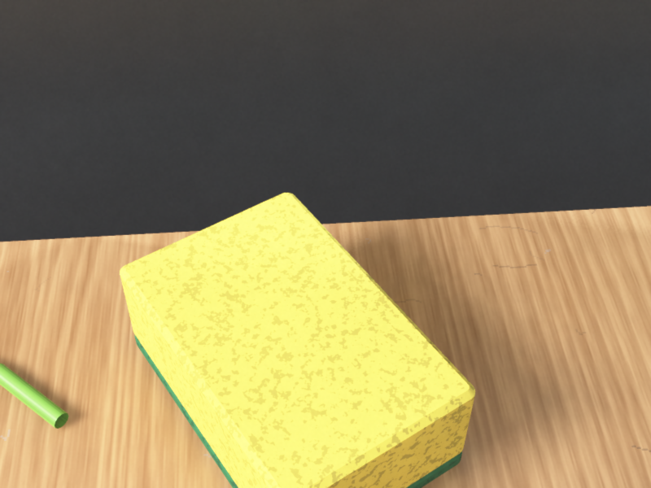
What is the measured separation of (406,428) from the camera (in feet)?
0.858

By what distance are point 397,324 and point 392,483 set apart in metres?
0.047

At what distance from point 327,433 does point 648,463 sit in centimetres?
11.2

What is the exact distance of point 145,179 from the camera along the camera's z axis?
1.523ft

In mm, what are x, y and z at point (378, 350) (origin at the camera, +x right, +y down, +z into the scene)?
(16, 32, 280)

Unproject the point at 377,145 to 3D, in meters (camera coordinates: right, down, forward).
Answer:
(0.026, -0.049, 0.460)

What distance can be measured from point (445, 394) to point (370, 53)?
0.199 m

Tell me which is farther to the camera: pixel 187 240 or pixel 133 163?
pixel 133 163

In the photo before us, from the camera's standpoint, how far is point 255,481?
261 millimetres

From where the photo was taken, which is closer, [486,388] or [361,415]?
[361,415]

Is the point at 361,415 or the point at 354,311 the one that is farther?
the point at 354,311

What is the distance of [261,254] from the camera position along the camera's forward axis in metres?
0.306

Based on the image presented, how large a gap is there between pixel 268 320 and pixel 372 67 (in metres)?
0.177

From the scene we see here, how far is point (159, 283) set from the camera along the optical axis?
0.975 ft

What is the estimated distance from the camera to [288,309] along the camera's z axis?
290mm

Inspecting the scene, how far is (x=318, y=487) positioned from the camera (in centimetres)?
25.0

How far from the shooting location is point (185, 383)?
0.287m
